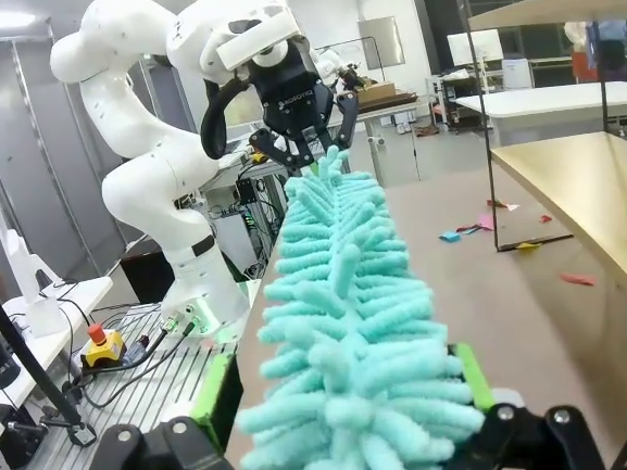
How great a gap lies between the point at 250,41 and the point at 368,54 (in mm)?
6138

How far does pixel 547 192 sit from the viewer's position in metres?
0.33

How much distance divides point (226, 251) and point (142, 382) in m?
1.80

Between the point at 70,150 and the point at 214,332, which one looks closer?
the point at 214,332

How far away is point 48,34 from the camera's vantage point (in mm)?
2911

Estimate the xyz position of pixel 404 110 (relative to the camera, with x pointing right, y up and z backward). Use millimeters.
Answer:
(487, 675, -2001)

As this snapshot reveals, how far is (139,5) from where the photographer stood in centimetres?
56.0

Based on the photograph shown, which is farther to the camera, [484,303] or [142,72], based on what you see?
[142,72]

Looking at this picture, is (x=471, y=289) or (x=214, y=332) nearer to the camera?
(x=471, y=289)

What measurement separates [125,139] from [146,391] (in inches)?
19.58

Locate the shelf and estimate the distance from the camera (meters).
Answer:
(598, 191), 0.303 meters

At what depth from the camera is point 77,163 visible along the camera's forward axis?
3504mm

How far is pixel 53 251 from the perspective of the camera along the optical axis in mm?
3041

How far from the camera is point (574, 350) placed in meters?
0.34

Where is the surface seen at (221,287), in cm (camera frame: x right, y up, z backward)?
(-19.5, -10.9, -80.6)

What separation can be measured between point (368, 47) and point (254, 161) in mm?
4422

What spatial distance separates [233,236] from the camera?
243.8cm

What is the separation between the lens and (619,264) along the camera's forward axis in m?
0.21
